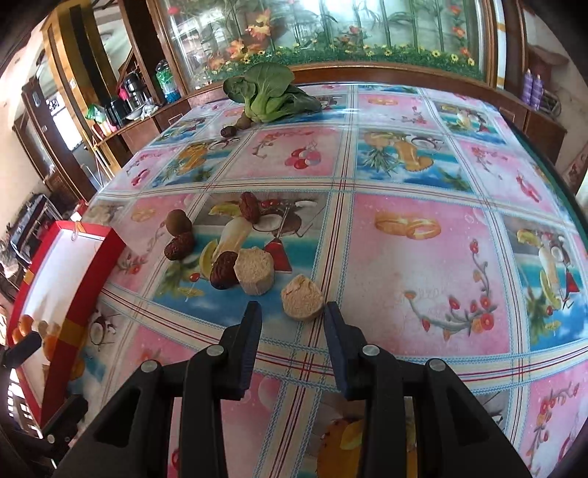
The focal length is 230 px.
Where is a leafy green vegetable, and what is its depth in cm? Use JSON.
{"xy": [266, 92], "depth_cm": 27.5}
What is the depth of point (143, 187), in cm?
27.8
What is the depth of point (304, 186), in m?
0.19
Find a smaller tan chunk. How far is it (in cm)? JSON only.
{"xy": [303, 299], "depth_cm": 11.9}
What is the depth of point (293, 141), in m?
0.25
